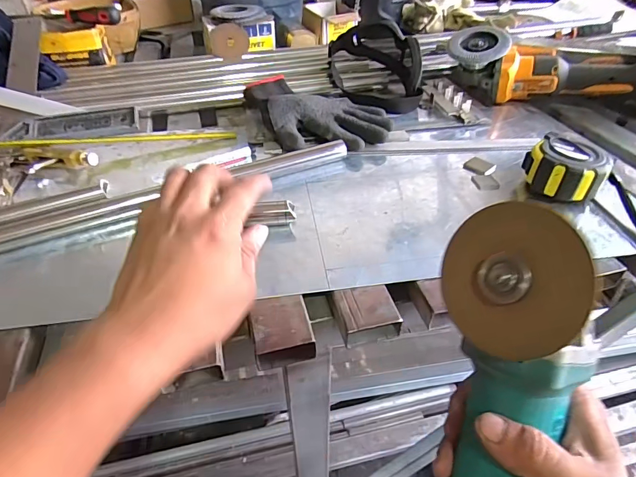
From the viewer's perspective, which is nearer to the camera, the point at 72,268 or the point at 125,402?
the point at 125,402

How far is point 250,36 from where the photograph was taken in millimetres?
765

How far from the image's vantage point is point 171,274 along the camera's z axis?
261mm

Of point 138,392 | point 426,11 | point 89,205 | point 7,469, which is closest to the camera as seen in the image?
point 7,469

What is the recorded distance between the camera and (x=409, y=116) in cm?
61.2

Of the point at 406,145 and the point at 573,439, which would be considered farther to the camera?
the point at 406,145

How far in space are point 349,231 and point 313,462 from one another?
0.384 m

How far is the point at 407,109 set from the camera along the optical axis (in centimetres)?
62.0

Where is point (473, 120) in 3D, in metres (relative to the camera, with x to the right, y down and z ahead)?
(0.228, -0.174, 0.594)

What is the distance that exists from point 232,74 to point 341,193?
0.360 m

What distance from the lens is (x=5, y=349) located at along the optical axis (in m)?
0.322

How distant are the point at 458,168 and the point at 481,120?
0.448ft

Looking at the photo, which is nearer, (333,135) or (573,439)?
(573,439)

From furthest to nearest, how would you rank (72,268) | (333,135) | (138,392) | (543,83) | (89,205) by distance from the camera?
(543,83) > (333,135) > (89,205) > (72,268) > (138,392)

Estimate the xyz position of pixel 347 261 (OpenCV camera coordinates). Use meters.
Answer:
(0.028, 0.023, 0.390)

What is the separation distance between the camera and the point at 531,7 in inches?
40.27

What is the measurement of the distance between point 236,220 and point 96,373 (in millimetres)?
127

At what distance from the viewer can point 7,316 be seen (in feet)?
1.145

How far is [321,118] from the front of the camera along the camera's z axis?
0.555 metres

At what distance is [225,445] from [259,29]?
34.97 inches

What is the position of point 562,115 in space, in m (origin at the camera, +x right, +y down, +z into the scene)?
(0.387, -0.194, 0.638)

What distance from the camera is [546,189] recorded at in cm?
44.9

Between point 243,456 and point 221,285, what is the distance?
77.0cm
